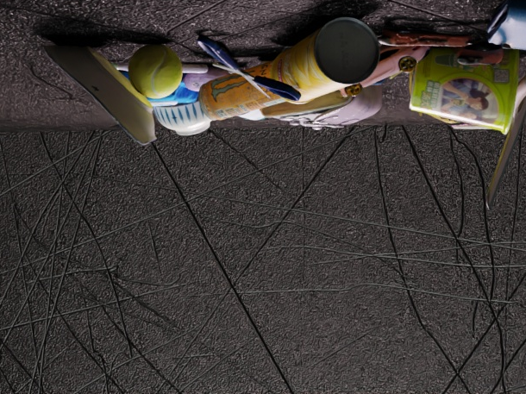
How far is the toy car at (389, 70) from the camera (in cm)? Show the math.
Edges: (340, 89), (427, 51)
Physical size parallel to the image plane ≈ 10.9 cm
Size in pixels = √((427 - 340)² + (89 - 51)²) = 95 px
Focal length ≈ 790 px
Distance from the camera = focal length · physical size / size in pixels = 790 · 10.9 / 95 = 90.6 cm
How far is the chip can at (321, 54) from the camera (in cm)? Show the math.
Edges: (285, 83), (369, 27)
Physical size parallel to the image plane ≈ 11.3 cm
Size in pixels = √((369 - 285)² + (83 - 27)²) = 101 px
Distance from the camera = focal length · physical size / size in pixels = 790 · 11.3 / 101 = 88.4 cm
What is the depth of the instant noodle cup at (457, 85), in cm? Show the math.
Edges: (409, 87), (517, 87)
Physical size parallel to the image plane ≈ 13.5 cm
Size in pixels = 517 - 409 = 108 px
Distance from the camera = focal length · physical size / size in pixels = 790 · 13.5 / 108 = 98.8 cm
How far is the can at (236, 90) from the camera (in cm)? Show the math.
Edges: (199, 96), (287, 77)
Physical size parallel to the image plane ≈ 12.3 cm
Size in pixels = √((287 - 199)² + (96 - 77)²) = 90 px
Distance from the camera = focal length · physical size / size in pixels = 790 · 12.3 / 90 = 108.0 cm
